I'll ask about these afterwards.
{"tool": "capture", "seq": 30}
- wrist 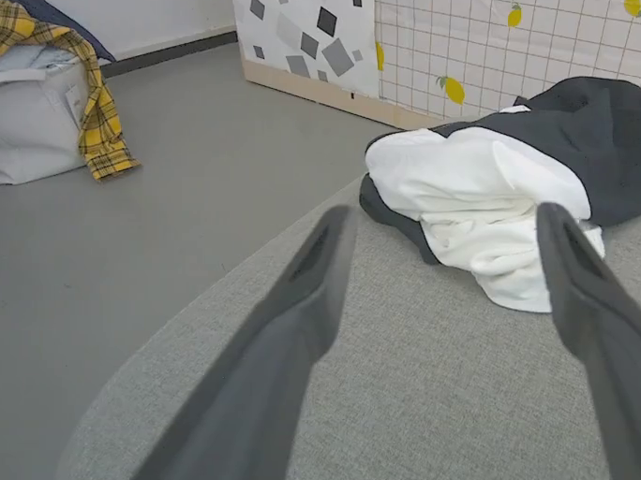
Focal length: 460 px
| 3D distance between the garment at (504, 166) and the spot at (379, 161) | 9.4 centimeters |
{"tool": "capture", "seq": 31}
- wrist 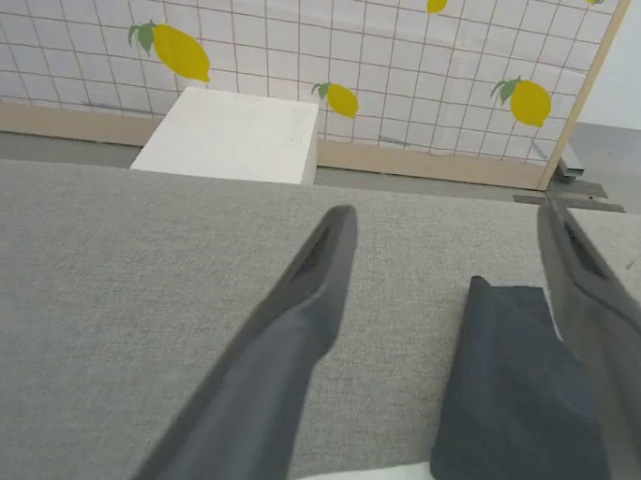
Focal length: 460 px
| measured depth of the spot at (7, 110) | 85.5 centimeters |
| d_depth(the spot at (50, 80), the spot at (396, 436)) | 59.7 centimeters |
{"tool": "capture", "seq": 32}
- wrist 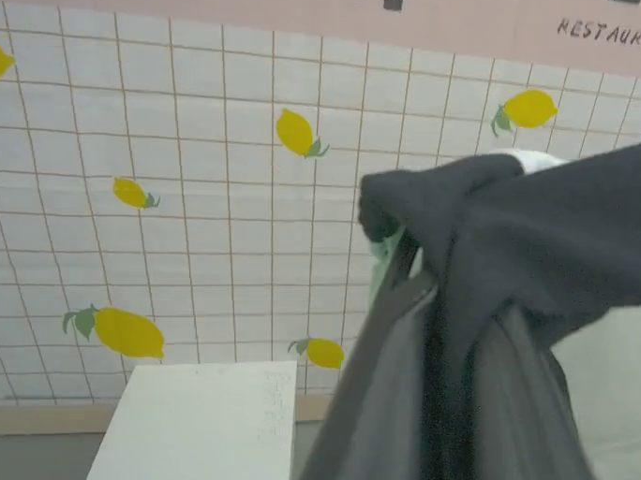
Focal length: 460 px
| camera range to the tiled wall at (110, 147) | 53.0 centimeters |
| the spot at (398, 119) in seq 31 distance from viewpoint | 77.3 centimeters |
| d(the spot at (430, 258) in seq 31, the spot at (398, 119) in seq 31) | 54.5 centimeters |
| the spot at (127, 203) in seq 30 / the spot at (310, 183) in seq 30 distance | 38.6 centimeters |
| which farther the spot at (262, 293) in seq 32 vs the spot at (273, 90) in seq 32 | The spot at (262, 293) in seq 32 |
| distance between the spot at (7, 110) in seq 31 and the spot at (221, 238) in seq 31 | 76.0 centimeters |
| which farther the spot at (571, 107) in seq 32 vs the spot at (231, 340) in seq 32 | The spot at (231, 340) in seq 32 |
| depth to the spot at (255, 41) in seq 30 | 140.7 centimeters |
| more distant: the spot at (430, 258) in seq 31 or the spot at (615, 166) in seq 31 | The spot at (615, 166) in seq 31 |
